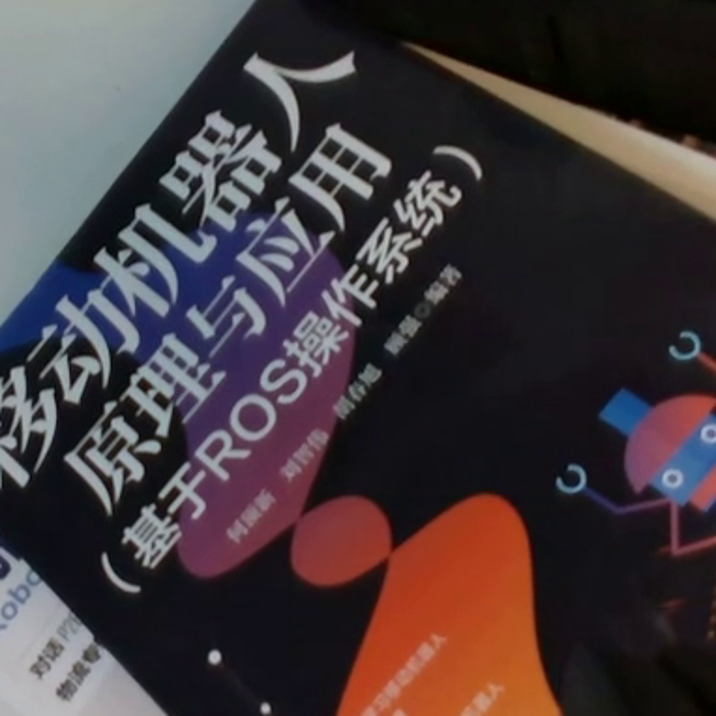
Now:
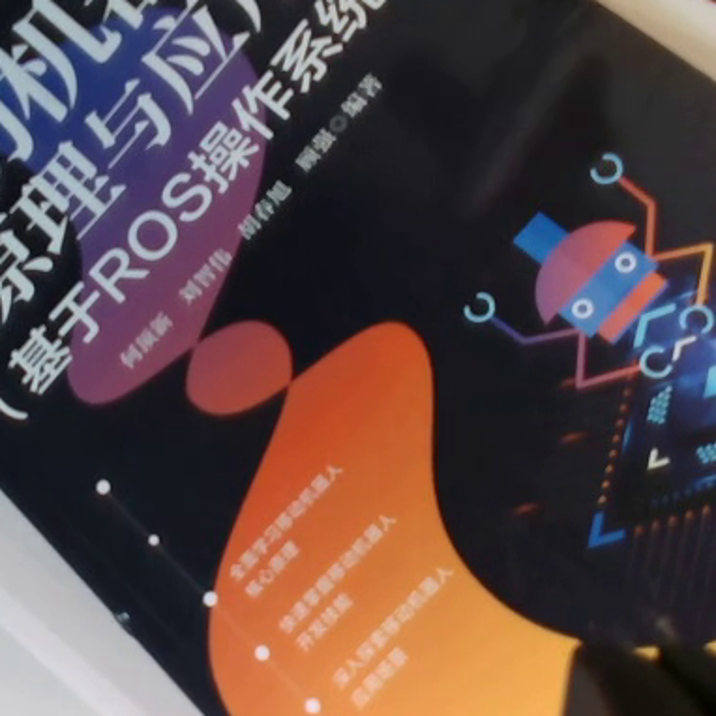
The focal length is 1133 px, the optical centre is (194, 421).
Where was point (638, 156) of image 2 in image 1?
[714, 333]
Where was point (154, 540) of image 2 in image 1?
[266, 709]
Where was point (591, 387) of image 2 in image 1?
[687, 553]
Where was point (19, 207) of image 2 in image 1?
[128, 395]
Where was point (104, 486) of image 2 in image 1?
[215, 656]
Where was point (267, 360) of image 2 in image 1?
[367, 533]
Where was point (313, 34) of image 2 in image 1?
[394, 231]
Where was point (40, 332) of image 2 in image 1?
[150, 510]
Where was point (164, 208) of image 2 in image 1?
[262, 392]
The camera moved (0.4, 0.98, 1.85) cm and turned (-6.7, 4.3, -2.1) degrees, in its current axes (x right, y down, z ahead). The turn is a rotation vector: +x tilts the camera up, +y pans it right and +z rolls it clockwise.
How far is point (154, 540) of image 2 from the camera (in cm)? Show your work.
In image 1: (266, 709)
Lens distortion: small
With the camera's turn undone = (266, 709) rotated by (6.7, -4.3, 2.1) degrees = (172, 572)
Disparity in y = 572 − 540 = 32 px
Pixels from centre = 572 − 421 = 151 px
Depth = (focal length × move down − pixels from centre × move ahead) ÷ disparity = (1133 × 0.98 − 151 × 1.85) ÷ 32 = (1110.34 − 279.35) ÷ 32 = 830.99 ÷ 32 = 26.0 cm
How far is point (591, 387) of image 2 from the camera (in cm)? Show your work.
In image 1: (687, 553)
Lens distortion: small
With the camera's turn undone = (687, 553) rotated by (6.7, -4.3, 2.1) degrees = (583, 434)
Disparity in y = 434 − 387 = 47 px
Pixels from centre = 434 − 421 = 13 px
Depth = (focal length × move down − pixels from centre × move ahead) ÷ disparity = (1133 × 0.98 − 13 × 1.85) ÷ 47 = (1110.34 − 24.05) ÷ 47 = 1086.29 ÷ 47 = 23.1 cm
